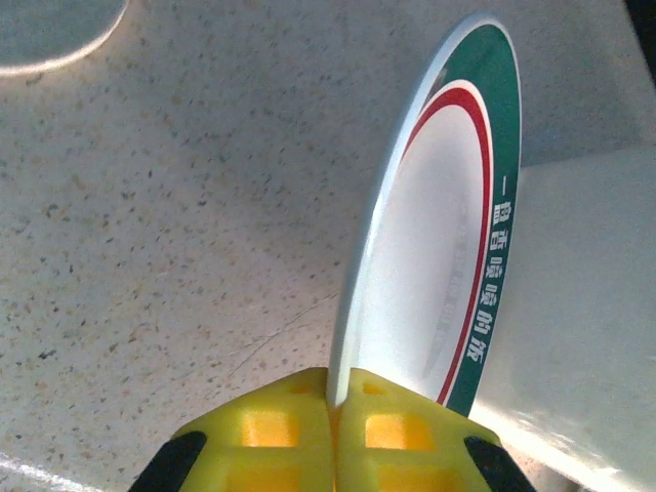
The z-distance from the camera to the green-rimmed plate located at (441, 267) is 7 inches.
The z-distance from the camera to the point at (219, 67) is 8 inches.
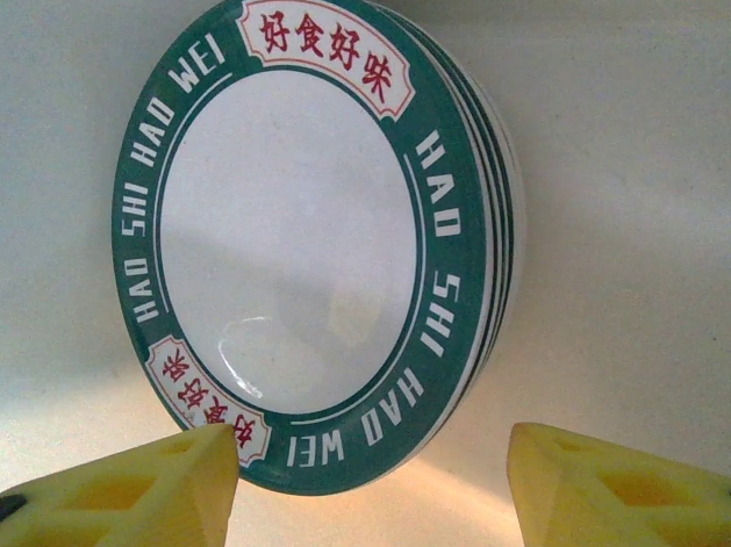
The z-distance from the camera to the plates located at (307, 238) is 7 inches.
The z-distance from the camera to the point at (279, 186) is 7 inches.
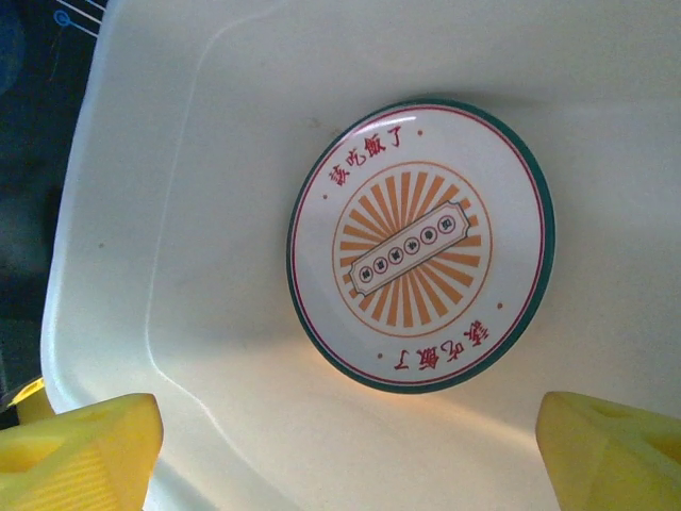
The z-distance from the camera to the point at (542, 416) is 4 inches.
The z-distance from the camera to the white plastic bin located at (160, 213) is 10 inches.
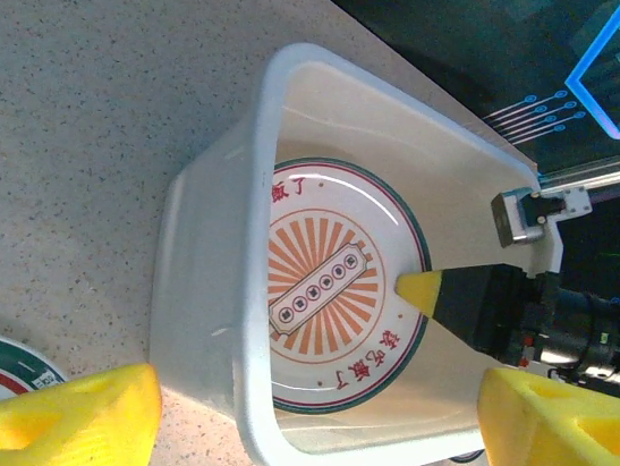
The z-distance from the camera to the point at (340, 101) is 11 inches.
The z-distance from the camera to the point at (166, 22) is 15 inches.
